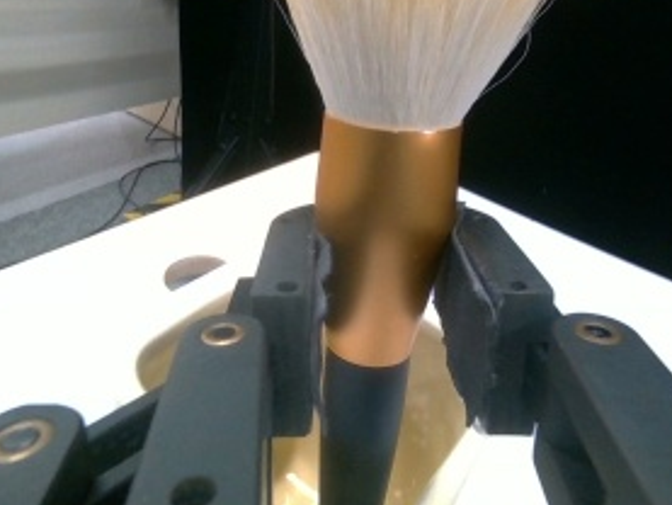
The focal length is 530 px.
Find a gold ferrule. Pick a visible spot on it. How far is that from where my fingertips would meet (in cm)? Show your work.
Where the fingertips would meet: at (379, 246), depth ~ 11.2 cm
Gold ferrule: at (389, 173), depth ~ 8.3 cm
Ahead = object depth - fingertip depth = 8.3 - 11.2 = -2.9 cm
Right of the fingertips ~ -0.1 cm
Down from the fingertips ~ -1.3 cm
Distance = sqrt(ahead**2 + right**2 + down**2) = sqrt((-2.9)**2 + (-0.1)**2 + (-1.3)**2) = 3.2 cm
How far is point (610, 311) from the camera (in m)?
0.36
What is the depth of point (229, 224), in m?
0.41
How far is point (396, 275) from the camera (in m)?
0.09
